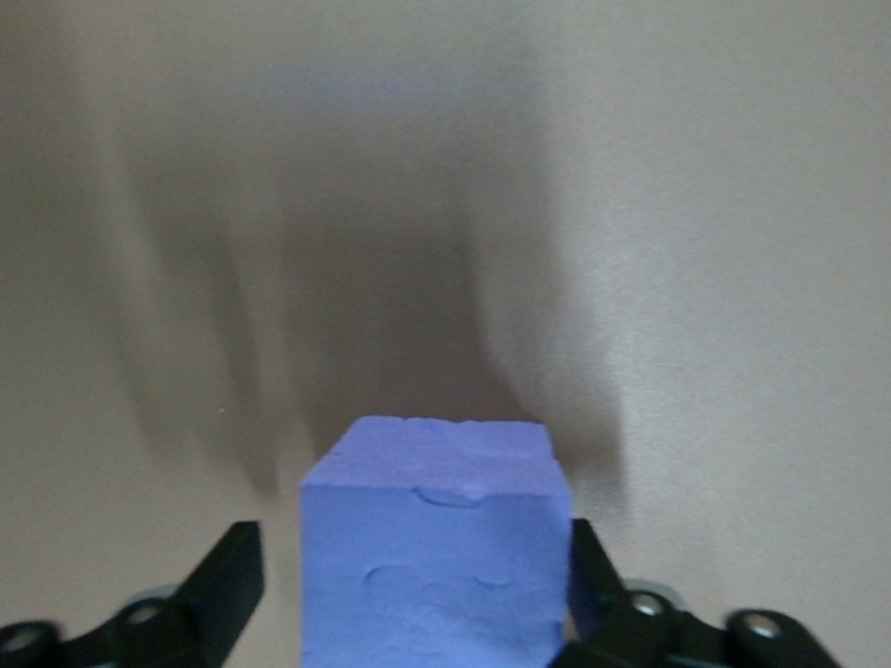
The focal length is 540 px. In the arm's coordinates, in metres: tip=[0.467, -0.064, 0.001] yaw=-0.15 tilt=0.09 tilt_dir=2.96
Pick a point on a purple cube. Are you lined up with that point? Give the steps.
Purple cube: at (435, 543)
Going straight down, the gripper lands at: (412, 532)
Offset right in the picture ≈ 0.013 m
Offset up in the picture ≈ 0.022 m (as if seen from straight overhead; perspective puts the point's pixel below the landing spot)
Picture right, in the arm's axes = (cos(yaw), sin(yaw)) = (cos(-0.15), sin(-0.15)) = (0.989, -0.149)
Picture up, in the arm's axes = (-sin(yaw), cos(yaw)) = (0.149, 0.989)
Move = offset right × picture right + offset up × picture up = 0.013 × (0.989, -0.149) + 0.022 × (0.149, 0.989) = (0.016, 0.020) m
New position = tip + move = (0.467, -0.064) + (0.016, 0.020) = (0.483, -0.044) m
Length of the move = √(0.016² + 0.020²) = 0.026 m
Lined up (within 0.02 m)? 0.026 ≥ 0.02, so no
